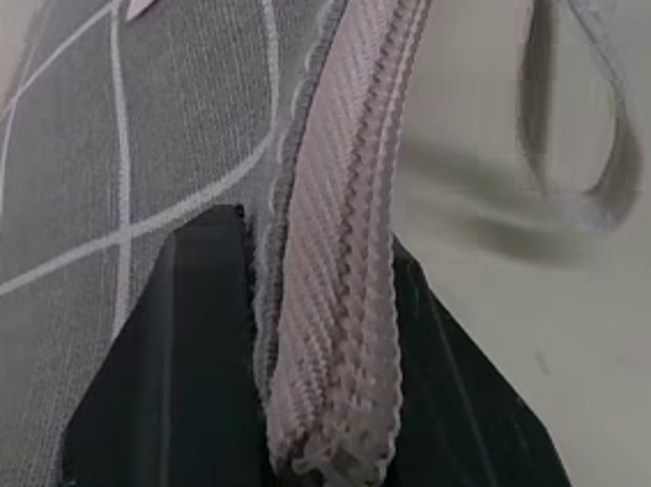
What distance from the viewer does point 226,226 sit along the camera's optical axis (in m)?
0.08

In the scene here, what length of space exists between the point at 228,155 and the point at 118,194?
2.2 cm

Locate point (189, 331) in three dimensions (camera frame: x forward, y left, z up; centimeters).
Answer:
(6.8, 1.0, -0.7)

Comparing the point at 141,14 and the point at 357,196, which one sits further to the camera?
the point at 141,14

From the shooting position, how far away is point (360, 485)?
63 mm

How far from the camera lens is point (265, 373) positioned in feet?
0.22

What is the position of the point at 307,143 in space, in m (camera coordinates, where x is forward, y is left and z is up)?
(0.074, 0.002, 0.008)

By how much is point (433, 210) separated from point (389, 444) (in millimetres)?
110

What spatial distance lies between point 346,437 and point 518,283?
0.10 meters

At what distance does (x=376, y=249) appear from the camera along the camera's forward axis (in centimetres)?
6.9

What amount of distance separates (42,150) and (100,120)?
0.01 metres

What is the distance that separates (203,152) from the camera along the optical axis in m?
0.11

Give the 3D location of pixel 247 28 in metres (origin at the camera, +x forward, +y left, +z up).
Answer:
(0.116, 0.010, 0.028)

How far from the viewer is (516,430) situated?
0.07 metres

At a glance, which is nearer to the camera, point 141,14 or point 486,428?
point 486,428

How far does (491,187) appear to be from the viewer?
0.565 feet

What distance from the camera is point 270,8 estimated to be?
114 mm

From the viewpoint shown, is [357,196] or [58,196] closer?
[357,196]

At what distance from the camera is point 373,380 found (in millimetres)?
64
